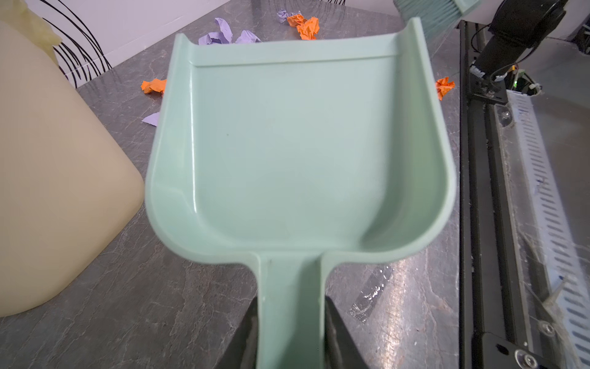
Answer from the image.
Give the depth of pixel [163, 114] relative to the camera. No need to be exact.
11 centimetres
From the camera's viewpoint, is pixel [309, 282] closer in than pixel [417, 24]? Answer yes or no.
yes
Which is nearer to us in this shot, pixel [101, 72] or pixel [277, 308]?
pixel [277, 308]
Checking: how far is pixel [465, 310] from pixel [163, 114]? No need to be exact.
32 centimetres
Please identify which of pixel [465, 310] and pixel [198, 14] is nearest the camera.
pixel [465, 310]
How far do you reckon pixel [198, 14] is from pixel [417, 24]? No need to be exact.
75 centimetres
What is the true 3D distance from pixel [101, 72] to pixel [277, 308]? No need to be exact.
65 centimetres
